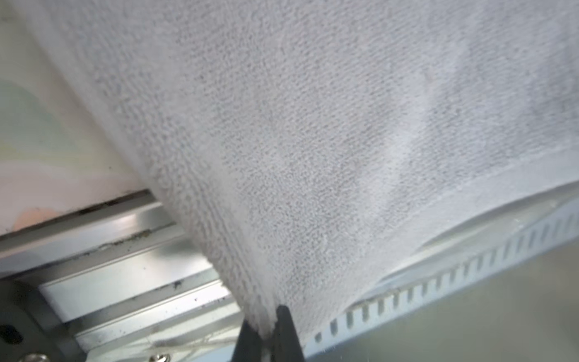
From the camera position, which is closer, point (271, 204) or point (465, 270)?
point (271, 204)

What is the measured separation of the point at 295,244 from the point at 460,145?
7.9 centimetres

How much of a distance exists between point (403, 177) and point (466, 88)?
41 mm

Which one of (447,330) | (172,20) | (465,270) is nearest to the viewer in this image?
(172,20)

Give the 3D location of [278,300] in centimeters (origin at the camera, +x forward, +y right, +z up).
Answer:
(10.9, -0.5, -4.2)

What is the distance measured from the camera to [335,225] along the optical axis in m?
0.116

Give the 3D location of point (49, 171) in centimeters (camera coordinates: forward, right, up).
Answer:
(9.1, -8.4, 0.3)

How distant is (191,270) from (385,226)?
89 millimetres

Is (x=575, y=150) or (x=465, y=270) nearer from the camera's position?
(x=575, y=150)

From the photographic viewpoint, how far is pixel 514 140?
0.129 metres

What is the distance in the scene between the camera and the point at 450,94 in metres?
0.114

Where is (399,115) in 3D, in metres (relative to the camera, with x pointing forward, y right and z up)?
(0.111, 0.042, 0.024)

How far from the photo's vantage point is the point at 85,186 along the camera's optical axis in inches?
3.84

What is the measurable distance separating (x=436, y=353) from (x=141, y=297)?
225mm

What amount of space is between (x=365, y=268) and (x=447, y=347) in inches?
6.61

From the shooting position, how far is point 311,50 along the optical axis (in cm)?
9.3

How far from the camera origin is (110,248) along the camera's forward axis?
11.7 cm

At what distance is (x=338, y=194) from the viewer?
0.372 ft

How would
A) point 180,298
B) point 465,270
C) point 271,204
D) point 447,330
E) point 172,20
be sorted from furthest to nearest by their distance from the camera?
point 447,330, point 465,270, point 180,298, point 271,204, point 172,20

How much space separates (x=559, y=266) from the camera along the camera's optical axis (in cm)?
24.1

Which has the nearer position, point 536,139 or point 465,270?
point 536,139

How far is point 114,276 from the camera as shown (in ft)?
0.387

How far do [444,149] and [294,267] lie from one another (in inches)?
3.03
